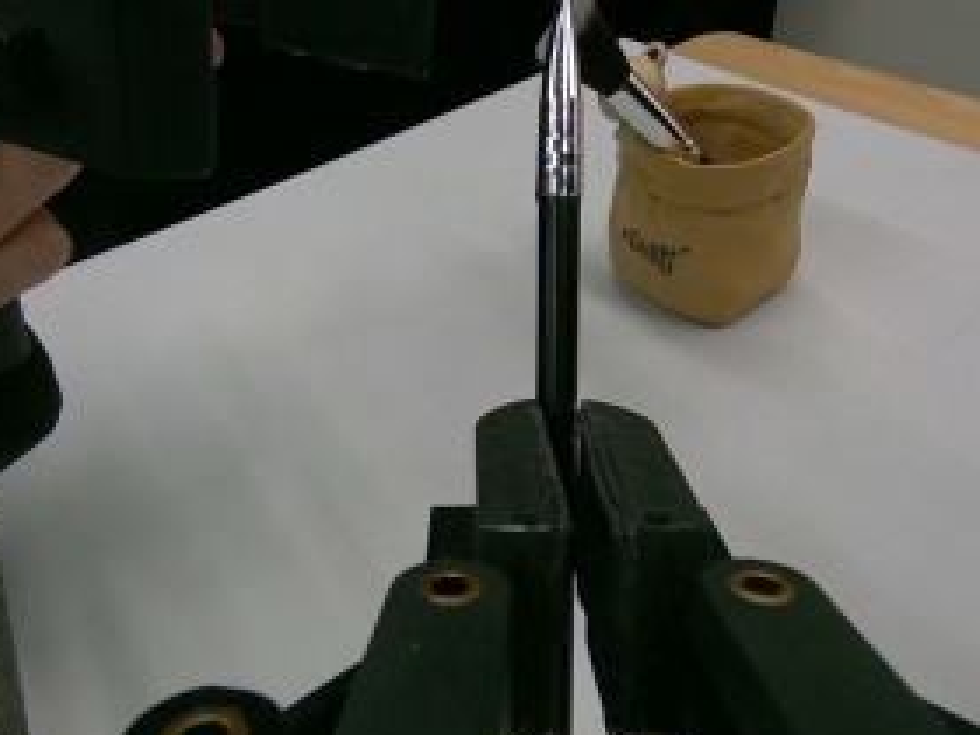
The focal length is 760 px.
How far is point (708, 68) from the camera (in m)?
0.54
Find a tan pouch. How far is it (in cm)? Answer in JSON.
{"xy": [705, 201], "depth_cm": 29.4}
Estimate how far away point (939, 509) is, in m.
0.25
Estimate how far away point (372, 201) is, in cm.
46.6
